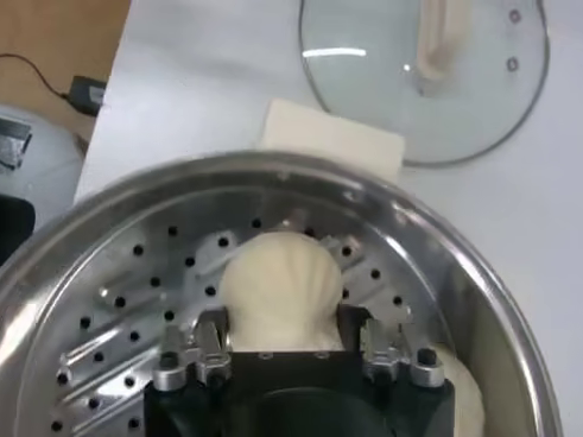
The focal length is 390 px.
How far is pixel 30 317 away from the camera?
207 millimetres

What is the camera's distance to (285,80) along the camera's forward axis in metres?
0.421

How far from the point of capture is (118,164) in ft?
1.281

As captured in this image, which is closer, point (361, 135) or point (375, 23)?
point (361, 135)

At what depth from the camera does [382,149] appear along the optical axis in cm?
21.7

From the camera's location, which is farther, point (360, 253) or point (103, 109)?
point (103, 109)

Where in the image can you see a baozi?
(279, 289)

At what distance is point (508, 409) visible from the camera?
0.215m

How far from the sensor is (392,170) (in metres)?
0.215

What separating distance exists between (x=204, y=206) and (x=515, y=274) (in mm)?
361

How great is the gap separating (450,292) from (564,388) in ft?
1.033

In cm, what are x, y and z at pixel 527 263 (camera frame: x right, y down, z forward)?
(25.6, 4.9, 43.8)

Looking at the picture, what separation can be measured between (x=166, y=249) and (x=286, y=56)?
27.5cm

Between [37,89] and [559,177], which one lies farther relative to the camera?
[37,89]

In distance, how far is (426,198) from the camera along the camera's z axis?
1.408 ft

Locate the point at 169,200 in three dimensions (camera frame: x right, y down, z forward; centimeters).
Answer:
(-7.3, -1.1, 22.9)

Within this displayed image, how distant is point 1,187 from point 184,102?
682 mm

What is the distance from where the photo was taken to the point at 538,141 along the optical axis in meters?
0.452
